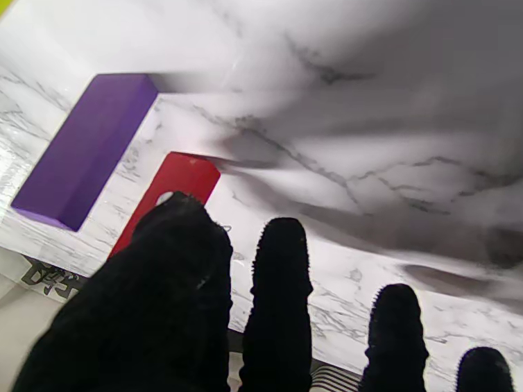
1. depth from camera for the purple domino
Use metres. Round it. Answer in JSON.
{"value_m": 0.09}
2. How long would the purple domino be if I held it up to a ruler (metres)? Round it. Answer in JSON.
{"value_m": 0.04}
